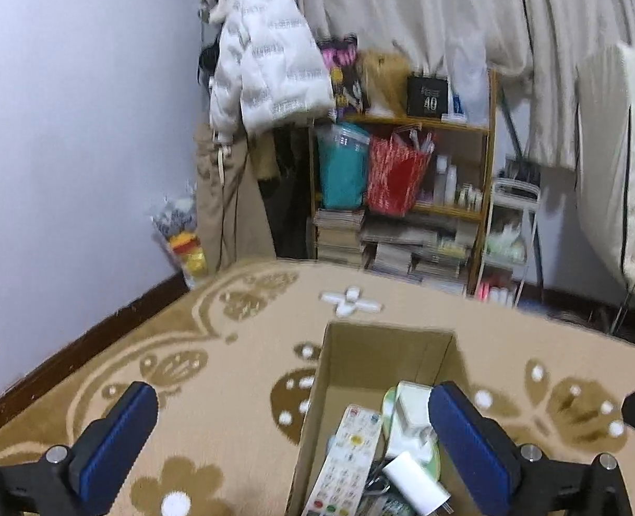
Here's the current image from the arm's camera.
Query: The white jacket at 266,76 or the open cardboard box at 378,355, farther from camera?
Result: The white jacket is the more distant one.
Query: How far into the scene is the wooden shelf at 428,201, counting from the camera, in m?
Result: Its depth is about 1.180 m.
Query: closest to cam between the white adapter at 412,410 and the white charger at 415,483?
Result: Should be the white charger.
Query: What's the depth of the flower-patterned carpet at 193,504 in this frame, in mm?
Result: Around 229 mm.
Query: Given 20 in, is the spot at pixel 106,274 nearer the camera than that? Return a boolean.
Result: False
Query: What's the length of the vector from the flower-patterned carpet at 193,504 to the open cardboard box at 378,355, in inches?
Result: About 10.2 in.
